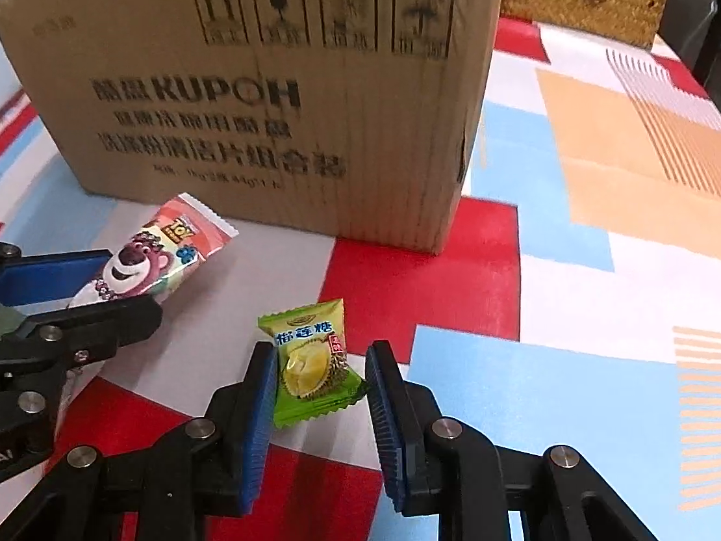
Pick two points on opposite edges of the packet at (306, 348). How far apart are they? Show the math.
Physical span ≈ 3.4 cm
Edge pixels: (297, 308), (321, 414)
Span in pixels = sqrt((321 - 297)^2 + (414 - 308)^2) = 109 px
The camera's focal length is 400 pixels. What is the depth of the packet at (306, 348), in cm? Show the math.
Depth = focal length * physical span / span in pixels = 400 * 3.4 / 109 = 12.5 cm
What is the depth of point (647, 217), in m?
0.20
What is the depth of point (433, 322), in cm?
17.2
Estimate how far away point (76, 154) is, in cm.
19.8
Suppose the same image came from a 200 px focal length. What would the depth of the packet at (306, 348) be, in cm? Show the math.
Depth = focal length * physical span / span in pixels = 200 * 3.4 / 109 = 6.2 cm
